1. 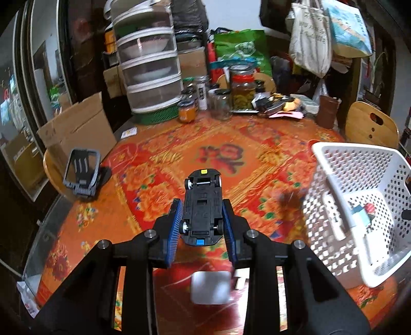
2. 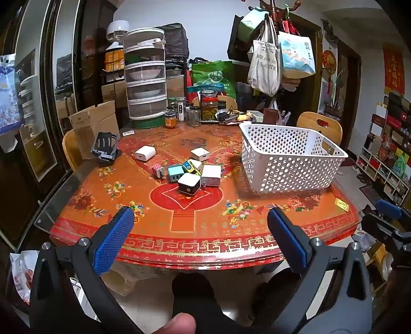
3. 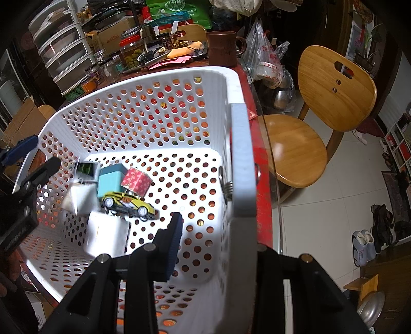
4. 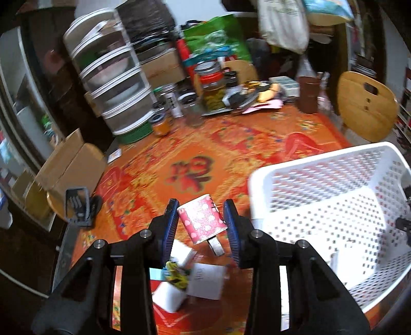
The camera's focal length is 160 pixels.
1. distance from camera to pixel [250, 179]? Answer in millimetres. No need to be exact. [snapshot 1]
About 326 millimeters
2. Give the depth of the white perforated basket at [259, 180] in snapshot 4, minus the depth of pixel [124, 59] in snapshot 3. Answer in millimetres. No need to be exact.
-257 millimeters
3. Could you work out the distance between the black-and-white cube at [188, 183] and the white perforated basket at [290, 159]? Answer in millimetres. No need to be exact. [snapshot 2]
About 245 millimeters
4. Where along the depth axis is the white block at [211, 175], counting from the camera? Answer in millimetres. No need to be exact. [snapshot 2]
About 407 millimeters
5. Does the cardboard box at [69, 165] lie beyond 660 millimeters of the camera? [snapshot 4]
No
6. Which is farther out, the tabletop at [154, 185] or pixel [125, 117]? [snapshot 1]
Pixel [125, 117]
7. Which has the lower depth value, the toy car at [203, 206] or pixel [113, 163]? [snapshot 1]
The toy car at [203, 206]
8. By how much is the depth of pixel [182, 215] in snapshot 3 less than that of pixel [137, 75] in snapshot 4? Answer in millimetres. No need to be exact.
349 millimeters
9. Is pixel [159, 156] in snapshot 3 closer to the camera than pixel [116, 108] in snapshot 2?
Yes
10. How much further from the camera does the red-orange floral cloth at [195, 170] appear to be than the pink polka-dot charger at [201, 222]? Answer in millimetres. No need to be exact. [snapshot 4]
About 309 millimeters
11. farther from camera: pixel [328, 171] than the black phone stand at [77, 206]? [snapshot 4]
No
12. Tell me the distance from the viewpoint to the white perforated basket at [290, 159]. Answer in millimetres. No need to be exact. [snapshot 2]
About 312 millimeters
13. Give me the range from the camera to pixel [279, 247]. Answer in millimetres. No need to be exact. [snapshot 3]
About 160 millimeters
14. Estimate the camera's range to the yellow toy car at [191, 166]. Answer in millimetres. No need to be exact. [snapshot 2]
About 430 millimeters
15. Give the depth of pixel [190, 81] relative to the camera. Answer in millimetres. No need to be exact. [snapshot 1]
About 612 millimeters
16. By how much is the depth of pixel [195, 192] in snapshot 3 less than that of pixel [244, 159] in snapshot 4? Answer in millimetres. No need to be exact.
190 millimeters
